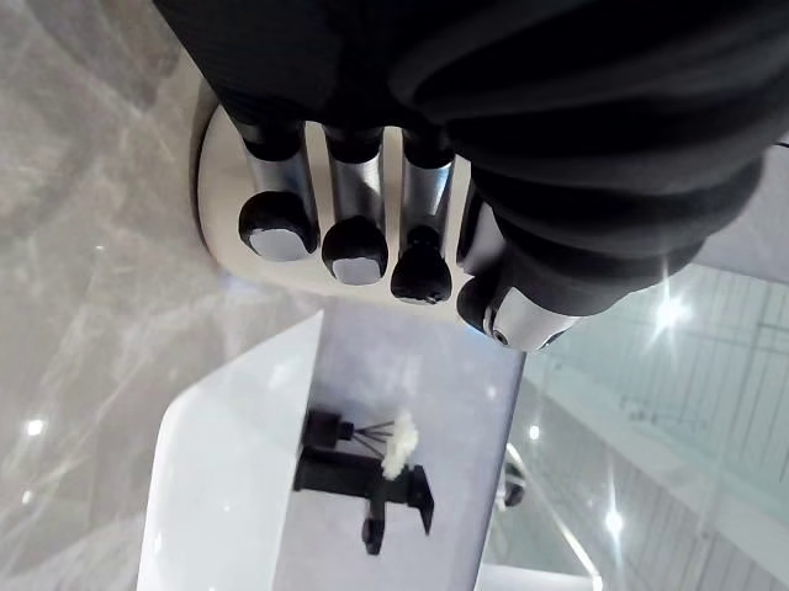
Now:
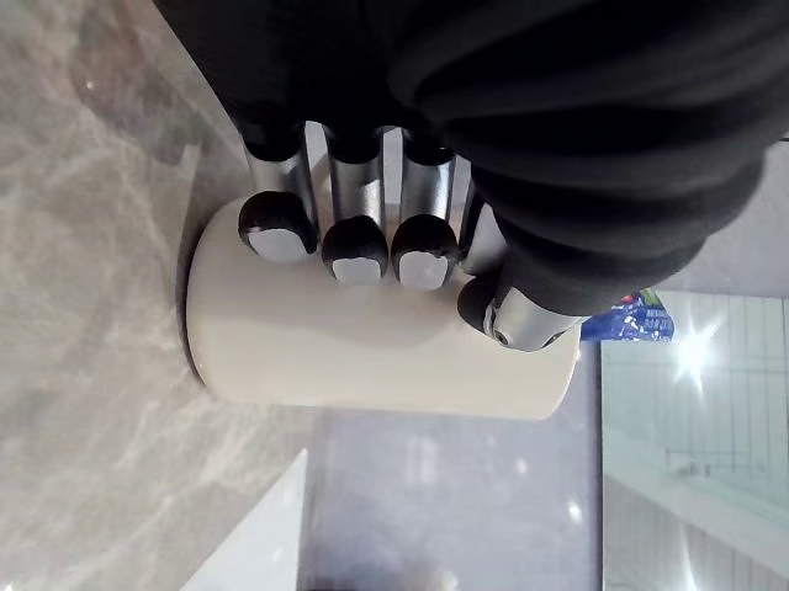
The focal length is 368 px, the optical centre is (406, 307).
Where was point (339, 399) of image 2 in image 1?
hidden
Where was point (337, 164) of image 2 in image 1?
on the gripper
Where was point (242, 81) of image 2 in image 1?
on the gripper
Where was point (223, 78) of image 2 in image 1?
on the gripper
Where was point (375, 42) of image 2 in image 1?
on the gripper
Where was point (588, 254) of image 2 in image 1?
on the gripper
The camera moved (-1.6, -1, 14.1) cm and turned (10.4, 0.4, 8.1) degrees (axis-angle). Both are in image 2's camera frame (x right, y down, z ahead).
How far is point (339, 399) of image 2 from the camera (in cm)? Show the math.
Match in image 1: hidden, so can't triangulate
Depth ≈ 12.8 cm
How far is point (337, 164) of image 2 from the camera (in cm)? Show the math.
Match in image 1: it moves with the camera, so can't triangulate
Depth ≈ 9.3 cm
